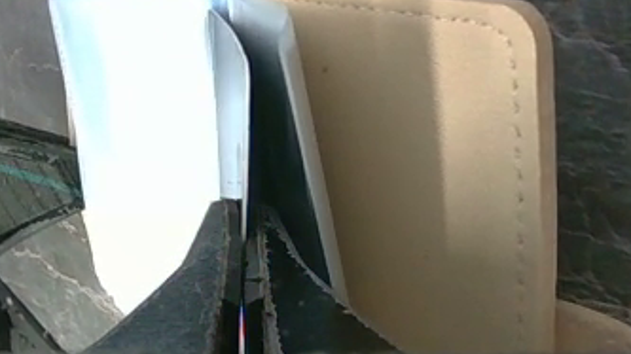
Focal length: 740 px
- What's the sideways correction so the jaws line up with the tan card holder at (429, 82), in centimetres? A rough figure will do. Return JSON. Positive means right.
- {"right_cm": 3}
